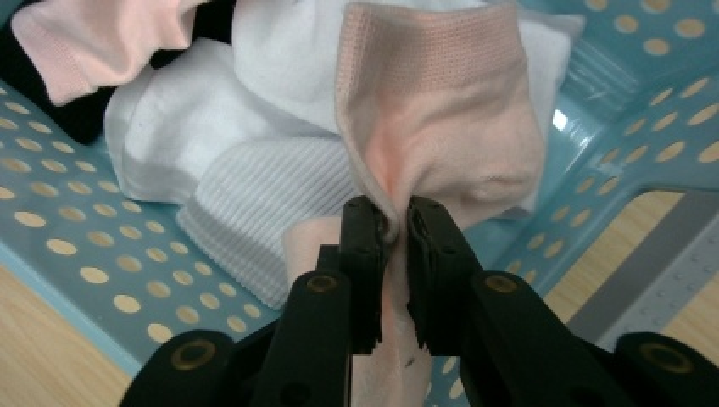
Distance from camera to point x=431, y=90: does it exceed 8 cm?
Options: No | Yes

Yes

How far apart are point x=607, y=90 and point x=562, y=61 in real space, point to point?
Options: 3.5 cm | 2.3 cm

3.5 cm

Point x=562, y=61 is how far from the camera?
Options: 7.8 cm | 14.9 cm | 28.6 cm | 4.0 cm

14.9 cm

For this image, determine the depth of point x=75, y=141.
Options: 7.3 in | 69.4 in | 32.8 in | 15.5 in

7.3 in

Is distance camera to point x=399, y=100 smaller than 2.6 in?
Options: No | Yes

No

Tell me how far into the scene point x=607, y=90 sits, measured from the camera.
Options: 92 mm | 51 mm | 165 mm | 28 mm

165 mm

